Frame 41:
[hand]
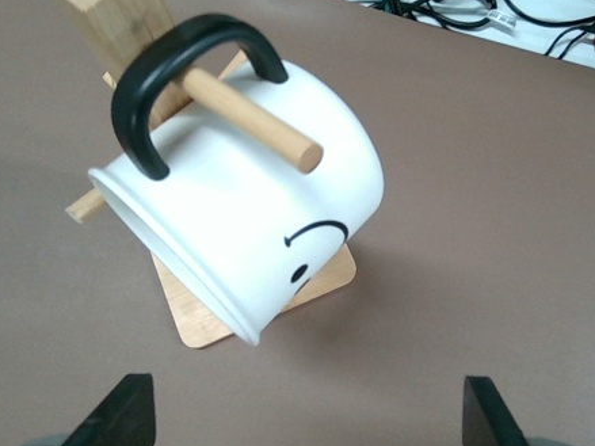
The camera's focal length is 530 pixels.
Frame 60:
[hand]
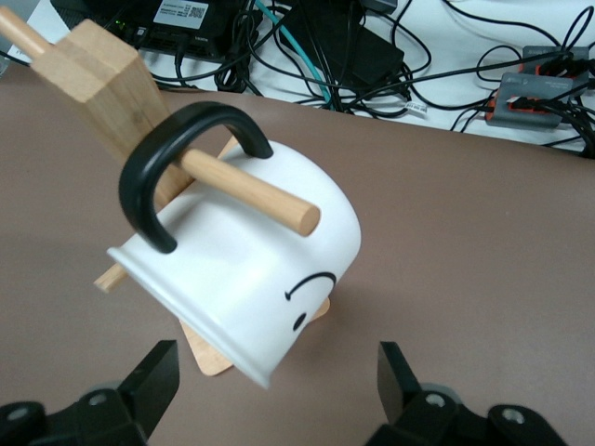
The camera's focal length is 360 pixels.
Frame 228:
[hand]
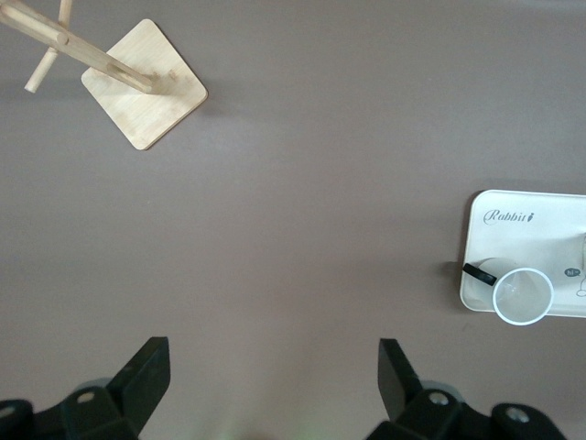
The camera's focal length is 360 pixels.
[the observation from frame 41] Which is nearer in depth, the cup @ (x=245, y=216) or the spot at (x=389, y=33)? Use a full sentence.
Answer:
Depth-wise, of the cup @ (x=245, y=216) and the spot at (x=389, y=33), the nearer is the cup @ (x=245, y=216).
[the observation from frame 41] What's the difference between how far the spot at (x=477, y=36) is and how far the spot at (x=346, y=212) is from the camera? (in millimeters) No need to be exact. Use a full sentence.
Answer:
The depth gap between the spot at (x=346, y=212) and the farther spot at (x=477, y=36) is 320 millimetres.
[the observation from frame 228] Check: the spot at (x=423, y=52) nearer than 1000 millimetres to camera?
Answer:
Yep
